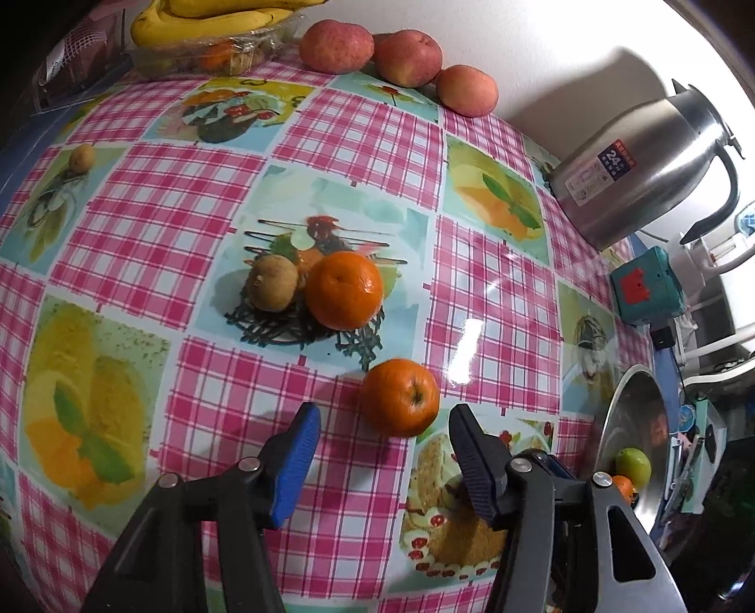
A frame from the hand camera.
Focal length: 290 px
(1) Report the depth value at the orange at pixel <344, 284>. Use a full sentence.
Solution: From the lens, the orange at pixel <344, 284> is about 12.0 centimetres away.
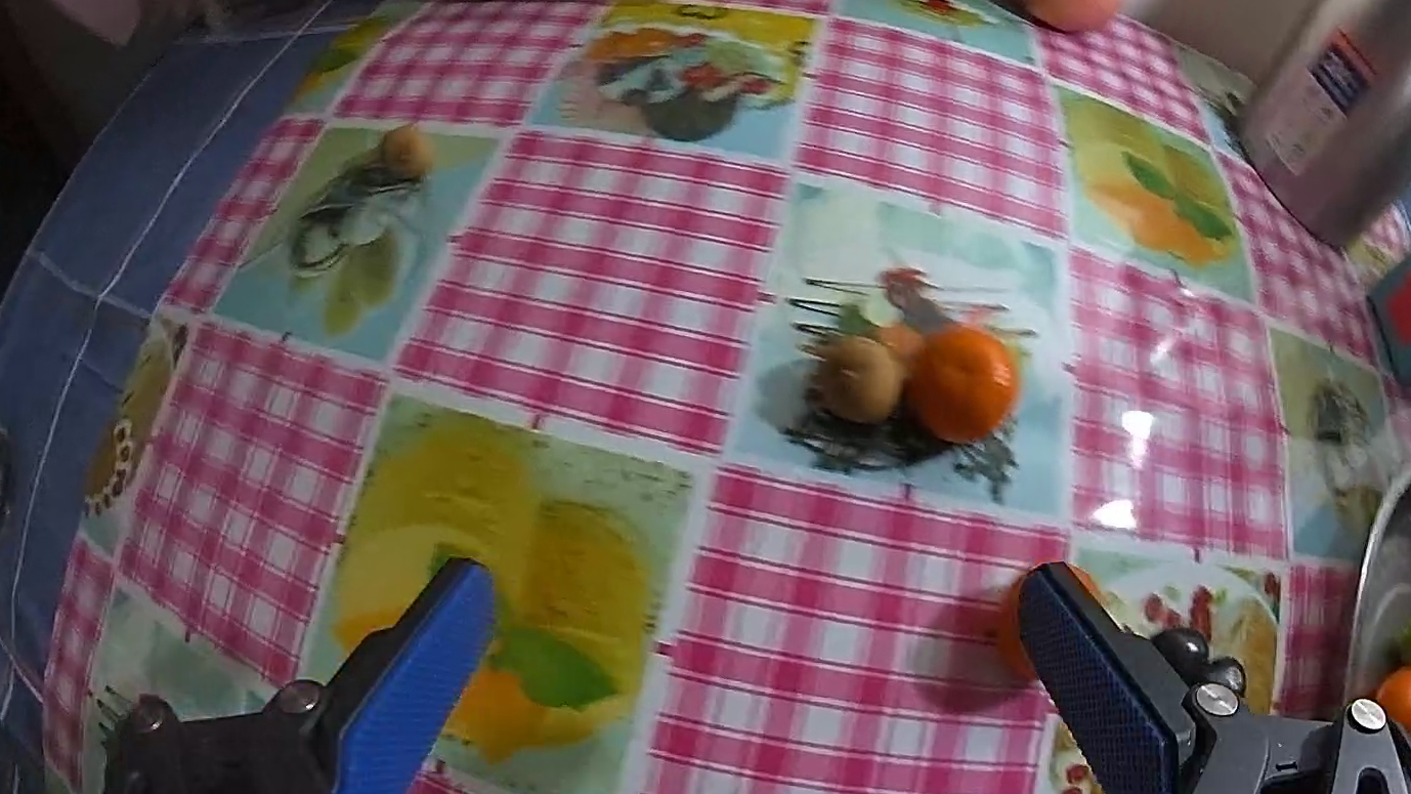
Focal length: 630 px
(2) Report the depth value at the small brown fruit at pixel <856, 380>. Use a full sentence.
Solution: From the lens, the small brown fruit at pixel <856, 380> is about 18.9 centimetres away.
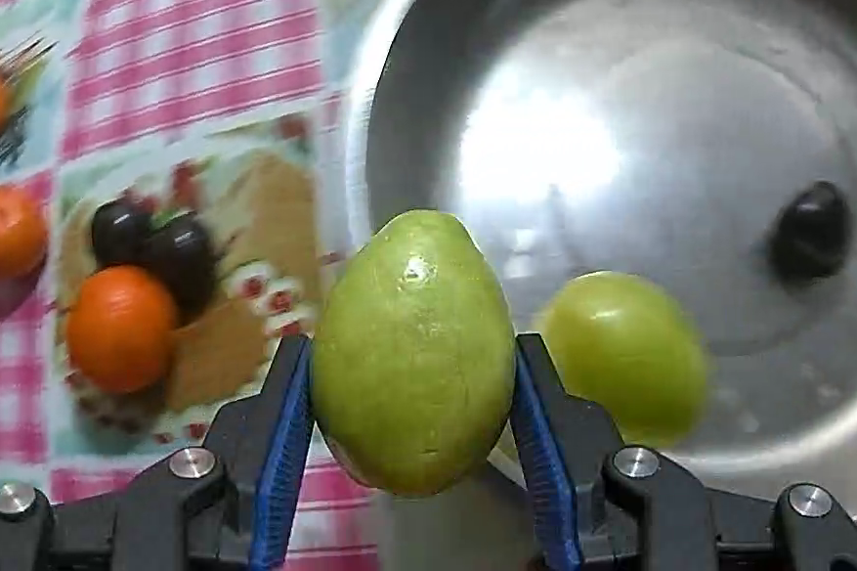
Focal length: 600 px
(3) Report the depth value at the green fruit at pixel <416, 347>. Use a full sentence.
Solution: From the lens, the green fruit at pixel <416, 347> is about 9.7 centimetres away.
